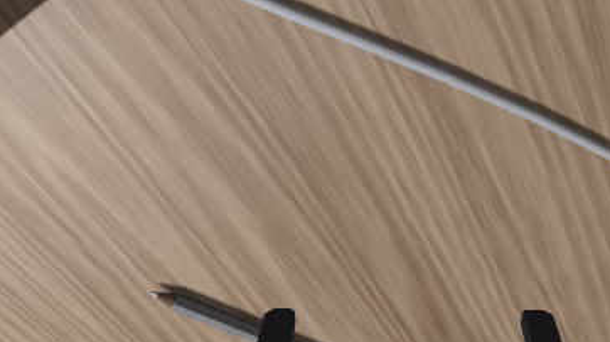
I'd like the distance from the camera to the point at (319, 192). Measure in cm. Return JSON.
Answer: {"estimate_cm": 22.6}
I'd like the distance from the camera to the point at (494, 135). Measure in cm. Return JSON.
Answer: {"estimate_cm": 20.8}
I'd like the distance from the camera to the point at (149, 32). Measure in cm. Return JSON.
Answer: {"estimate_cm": 19.9}
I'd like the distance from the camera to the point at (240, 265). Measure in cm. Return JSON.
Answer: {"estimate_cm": 24.6}
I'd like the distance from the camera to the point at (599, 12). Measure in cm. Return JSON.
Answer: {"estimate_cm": 18.3}
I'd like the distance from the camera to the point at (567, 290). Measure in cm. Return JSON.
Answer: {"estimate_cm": 24.2}
